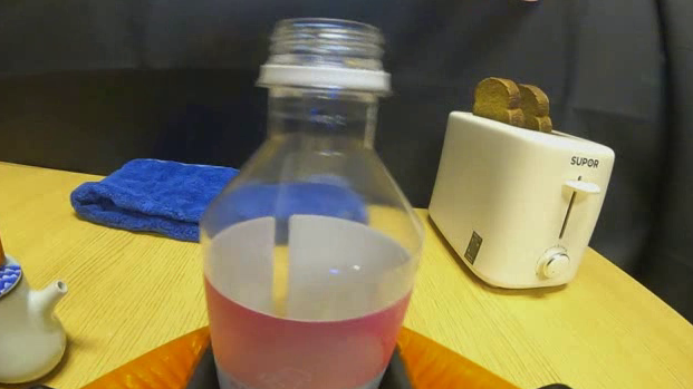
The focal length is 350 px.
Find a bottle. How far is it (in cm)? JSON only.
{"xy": [310, 226], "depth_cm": 6.6}
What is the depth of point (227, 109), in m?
0.453
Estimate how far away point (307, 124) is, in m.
0.068
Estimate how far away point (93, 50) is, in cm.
41.9
